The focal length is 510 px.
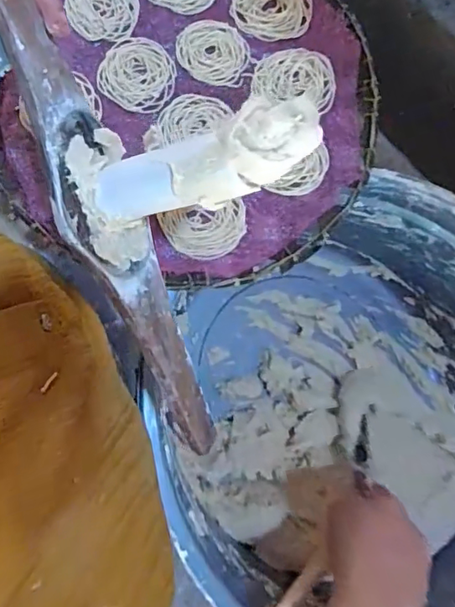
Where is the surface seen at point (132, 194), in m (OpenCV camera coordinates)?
(-0.048, -0.055, 0.245)

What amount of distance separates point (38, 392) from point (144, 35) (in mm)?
347

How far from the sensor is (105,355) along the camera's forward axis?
0.362 meters

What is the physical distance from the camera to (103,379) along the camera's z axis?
0.344 metres

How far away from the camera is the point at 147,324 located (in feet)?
0.982

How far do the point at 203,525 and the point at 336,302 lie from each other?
0.314 metres

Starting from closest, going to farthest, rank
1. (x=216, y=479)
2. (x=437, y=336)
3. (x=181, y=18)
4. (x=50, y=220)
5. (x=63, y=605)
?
(x=63, y=605), (x=50, y=220), (x=181, y=18), (x=216, y=479), (x=437, y=336)

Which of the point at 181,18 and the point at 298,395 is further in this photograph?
the point at 298,395

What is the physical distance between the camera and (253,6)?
47.3 cm

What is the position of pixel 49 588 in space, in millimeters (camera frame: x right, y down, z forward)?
(-80, 115, 244)

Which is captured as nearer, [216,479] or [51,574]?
[51,574]

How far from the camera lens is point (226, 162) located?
216mm

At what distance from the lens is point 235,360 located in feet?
2.179

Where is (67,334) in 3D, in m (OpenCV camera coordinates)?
(-0.109, 0.019, 0.342)

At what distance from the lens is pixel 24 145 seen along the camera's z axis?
0.406 meters

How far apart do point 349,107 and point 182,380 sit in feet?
1.052

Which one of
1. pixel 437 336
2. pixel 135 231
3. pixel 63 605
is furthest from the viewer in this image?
pixel 437 336

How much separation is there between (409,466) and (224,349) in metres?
0.216

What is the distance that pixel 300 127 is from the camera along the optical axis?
0.695ft

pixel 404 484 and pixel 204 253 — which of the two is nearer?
pixel 204 253

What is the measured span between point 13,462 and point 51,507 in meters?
0.027

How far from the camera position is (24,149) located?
0.405 m

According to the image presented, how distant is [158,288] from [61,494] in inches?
4.53
